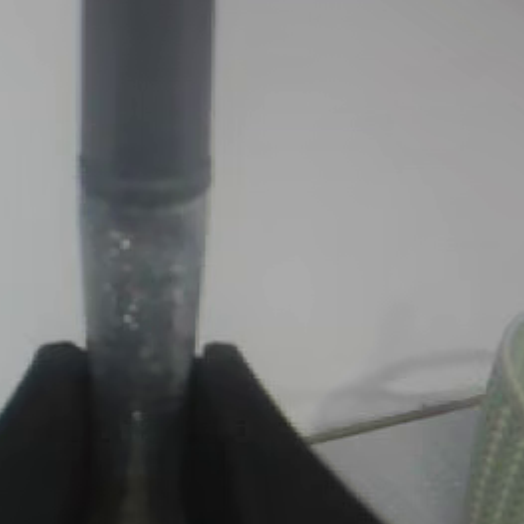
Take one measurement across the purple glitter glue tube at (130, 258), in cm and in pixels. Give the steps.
Physical size ≈ 1.3 cm
Edges: (83, 258), (202, 260)
Apparent size = √((202 − 83)² + (260 − 258)²) = 119 px
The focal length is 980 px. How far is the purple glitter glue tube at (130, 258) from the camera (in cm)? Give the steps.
Depth = focal length × physical size ÷ apparent size = 980 × 1.3 ÷ 119 = 10.7 cm
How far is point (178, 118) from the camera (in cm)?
9.5
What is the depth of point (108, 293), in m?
0.102
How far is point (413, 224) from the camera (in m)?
0.488
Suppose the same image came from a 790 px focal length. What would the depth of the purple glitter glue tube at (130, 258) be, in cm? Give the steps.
Depth = focal length × physical size ÷ apparent size = 790 × 1.3 ÷ 119 = 8.6 cm
